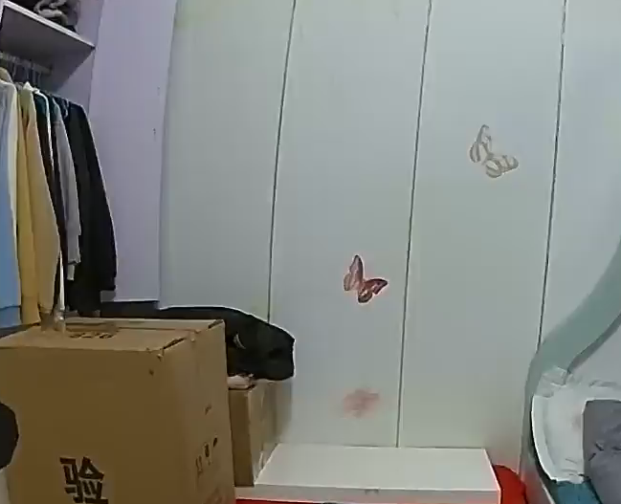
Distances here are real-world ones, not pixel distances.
Q: distance between point (x=88, y=13) and point (x=72, y=79)? Reply in plain English. -> As the crow flies, point (x=88, y=13) to point (x=72, y=79) is 22 centimetres.
Next, the distance between point (x=548, y=279) and point (x=505, y=271). Reply in plain English. -> distance from point (x=548, y=279) to point (x=505, y=271) is roughly 13 centimetres
What distance separates point (x=88, y=13) from the camera? Reply in plain English. -> Measured from the camera, point (x=88, y=13) is 169 centimetres away.
What distance separates point (x=505, y=20) from the camera? Reply in plain English. -> Point (x=505, y=20) sits 159 centimetres from the camera.
please estimate depth for point (x=548, y=279)
Reply in plain English. -> From the lens, point (x=548, y=279) is about 158 centimetres away.
